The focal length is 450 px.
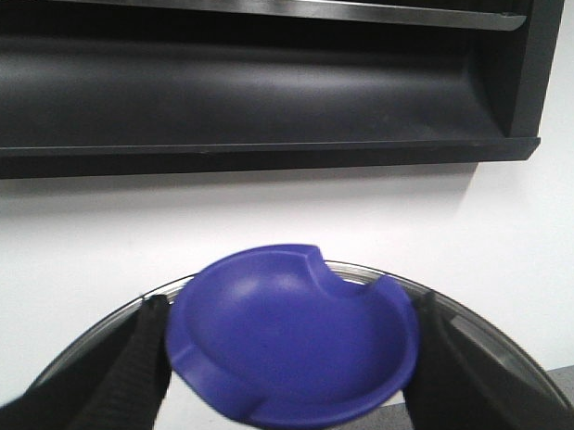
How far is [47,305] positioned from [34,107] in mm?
182

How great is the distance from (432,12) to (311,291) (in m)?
0.341

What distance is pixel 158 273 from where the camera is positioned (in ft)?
1.422

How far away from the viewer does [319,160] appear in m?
0.377

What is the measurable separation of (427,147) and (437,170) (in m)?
0.097

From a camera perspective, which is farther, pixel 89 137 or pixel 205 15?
pixel 205 15

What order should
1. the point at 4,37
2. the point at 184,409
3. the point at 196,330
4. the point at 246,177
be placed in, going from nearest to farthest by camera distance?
the point at 196,330 → the point at 4,37 → the point at 246,177 → the point at 184,409

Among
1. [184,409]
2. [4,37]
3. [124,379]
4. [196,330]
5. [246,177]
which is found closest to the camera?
[124,379]

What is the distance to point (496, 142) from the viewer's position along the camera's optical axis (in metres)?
0.422

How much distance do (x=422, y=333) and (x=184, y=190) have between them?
0.349 meters

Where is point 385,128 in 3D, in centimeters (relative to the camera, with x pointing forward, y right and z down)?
(40.5, 8.8, -7.8)

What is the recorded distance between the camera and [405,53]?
428 millimetres

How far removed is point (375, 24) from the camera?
0.406 meters

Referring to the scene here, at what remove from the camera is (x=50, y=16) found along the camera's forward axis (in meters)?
0.322

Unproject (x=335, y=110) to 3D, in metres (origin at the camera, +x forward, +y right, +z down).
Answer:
(0.395, 0.042, -0.091)

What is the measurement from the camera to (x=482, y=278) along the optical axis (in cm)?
54.7

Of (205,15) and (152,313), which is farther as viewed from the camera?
(205,15)

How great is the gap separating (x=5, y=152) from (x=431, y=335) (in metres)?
0.310

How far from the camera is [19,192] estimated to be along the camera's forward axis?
37.9 cm

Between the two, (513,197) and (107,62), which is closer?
(107,62)

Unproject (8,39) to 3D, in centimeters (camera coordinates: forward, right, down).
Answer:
(32.4, -19.8, -12.5)

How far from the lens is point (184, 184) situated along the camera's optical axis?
41.8 cm

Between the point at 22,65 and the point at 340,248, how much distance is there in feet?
1.070
